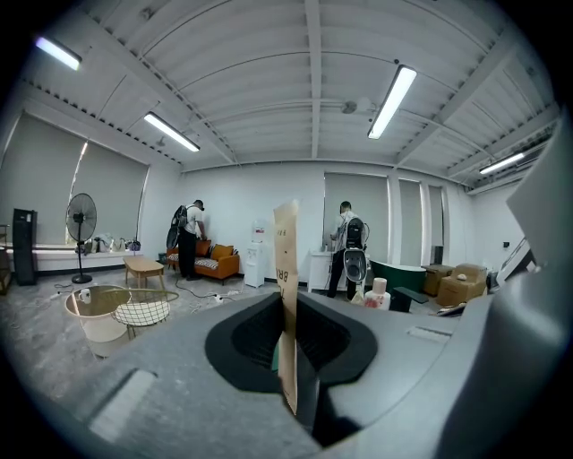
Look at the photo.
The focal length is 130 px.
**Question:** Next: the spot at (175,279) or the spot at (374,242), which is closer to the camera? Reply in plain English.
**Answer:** The closer one is the spot at (175,279).

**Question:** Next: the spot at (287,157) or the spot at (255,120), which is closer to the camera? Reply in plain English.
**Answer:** The closer one is the spot at (255,120).

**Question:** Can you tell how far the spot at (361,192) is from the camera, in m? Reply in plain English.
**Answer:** That's 2.81 m.

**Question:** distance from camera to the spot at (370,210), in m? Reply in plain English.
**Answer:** Close to 2.75 m.

